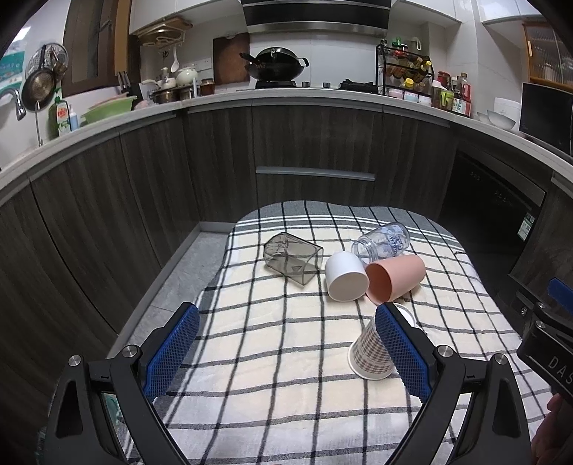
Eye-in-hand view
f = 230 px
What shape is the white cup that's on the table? Round, like a short cylinder
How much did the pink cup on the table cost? I can't tell what the pink cup cost just from looking at it.
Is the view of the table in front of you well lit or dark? The table is well lit, with bright, even light across it.
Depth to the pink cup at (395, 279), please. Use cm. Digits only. 31.6
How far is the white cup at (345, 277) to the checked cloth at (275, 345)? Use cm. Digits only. 14.6
